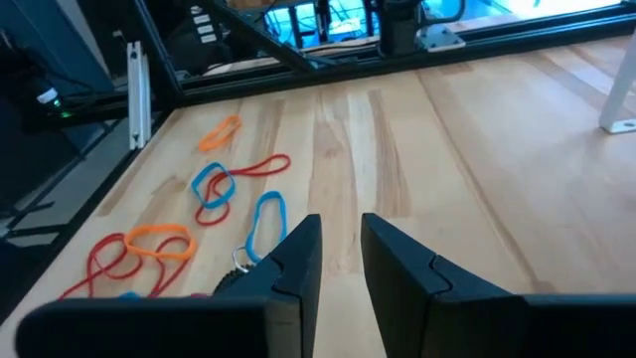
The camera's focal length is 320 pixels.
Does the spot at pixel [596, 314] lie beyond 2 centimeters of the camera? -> yes
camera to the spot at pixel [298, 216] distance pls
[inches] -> 10.8 inches
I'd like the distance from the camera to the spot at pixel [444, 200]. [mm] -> 258 millimeters
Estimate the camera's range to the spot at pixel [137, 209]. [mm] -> 323 millimeters
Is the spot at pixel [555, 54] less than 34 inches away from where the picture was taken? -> yes
